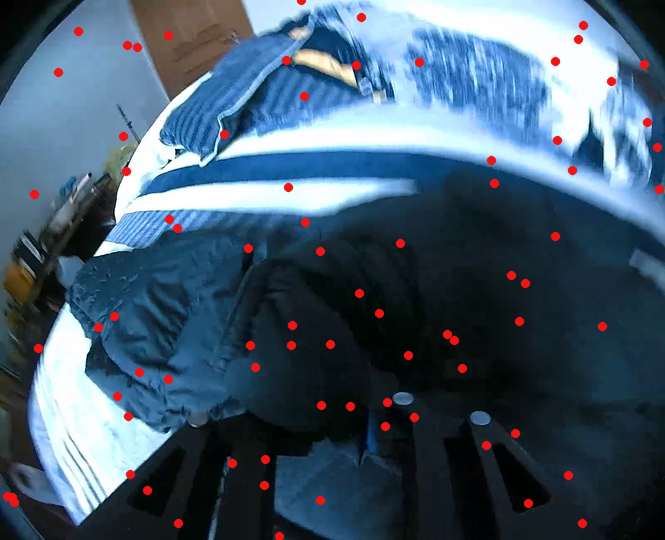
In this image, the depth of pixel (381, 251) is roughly 16 cm.
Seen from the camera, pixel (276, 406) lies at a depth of 7 cm.
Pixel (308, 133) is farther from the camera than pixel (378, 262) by 27 cm.
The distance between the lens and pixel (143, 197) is 51 cm.
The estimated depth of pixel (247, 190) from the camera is 34 cm.
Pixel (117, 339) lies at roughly 15 cm from the camera.
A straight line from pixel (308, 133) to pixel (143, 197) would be 46 cm long.
